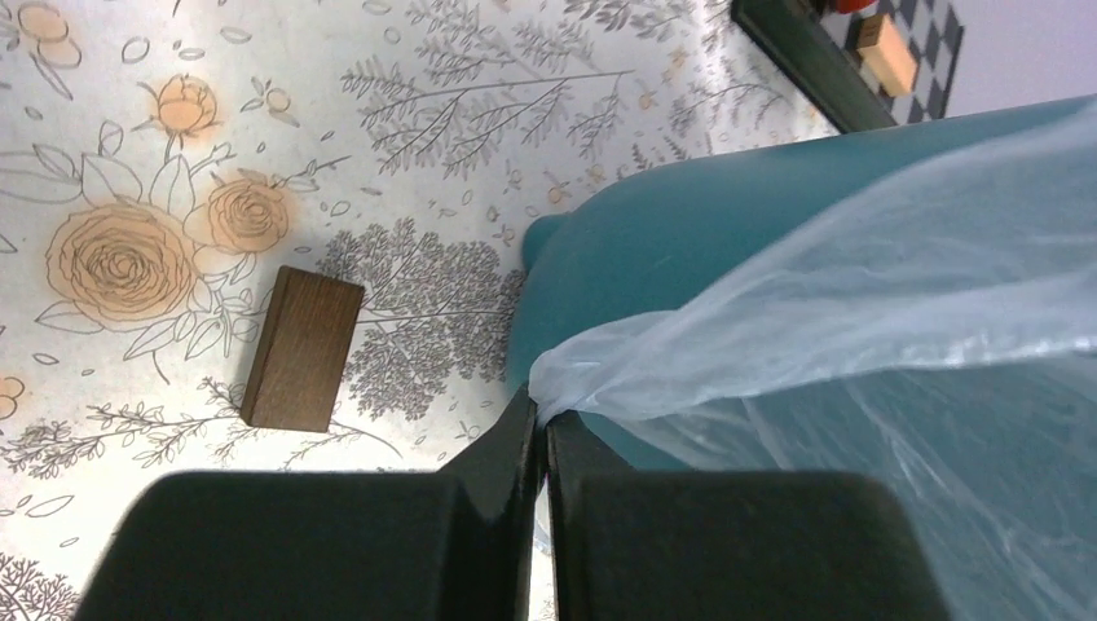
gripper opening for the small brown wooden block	3.2 centimetres
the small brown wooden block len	6.0 centimetres
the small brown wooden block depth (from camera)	20.6 centimetres
